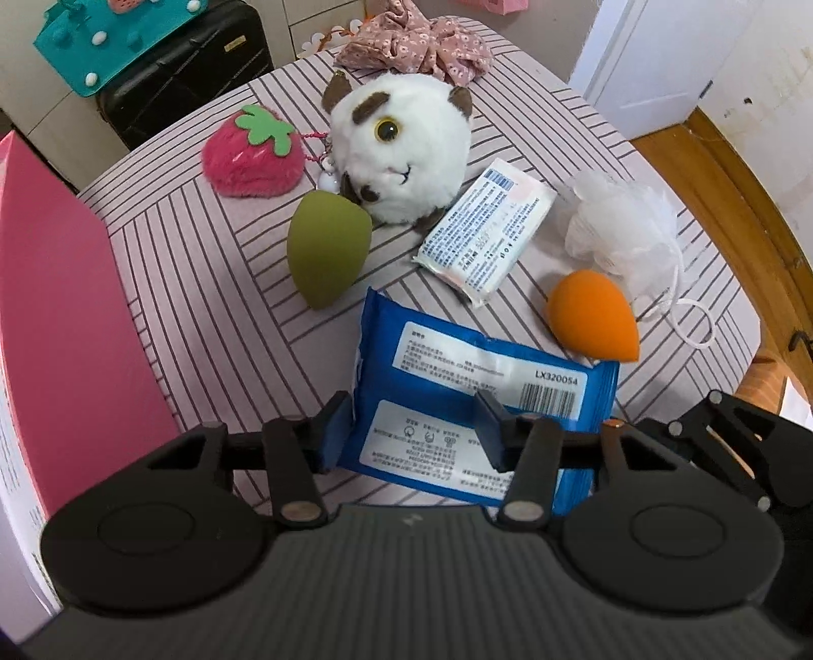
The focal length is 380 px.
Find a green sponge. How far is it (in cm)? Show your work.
Position in the image: (331, 232)
Opposite edges: (303, 296), (345, 199)
Apparent size = sqrt((345 - 303)**2 + (296 - 199)**2) = 106 px
Real size ~ 4.9 cm
Depth = focal length * real size / apparent size = 380 * 4.9 / 106 = 17.6 cm
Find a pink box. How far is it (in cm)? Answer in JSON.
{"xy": [105, 374], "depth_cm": 12.2}
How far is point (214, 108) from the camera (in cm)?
23.1
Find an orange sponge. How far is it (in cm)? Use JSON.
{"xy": [591, 317], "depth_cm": 16.2}
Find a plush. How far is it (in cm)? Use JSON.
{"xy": [399, 131], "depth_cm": 14.2}
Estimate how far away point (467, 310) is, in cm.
19.2
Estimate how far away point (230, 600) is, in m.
0.04
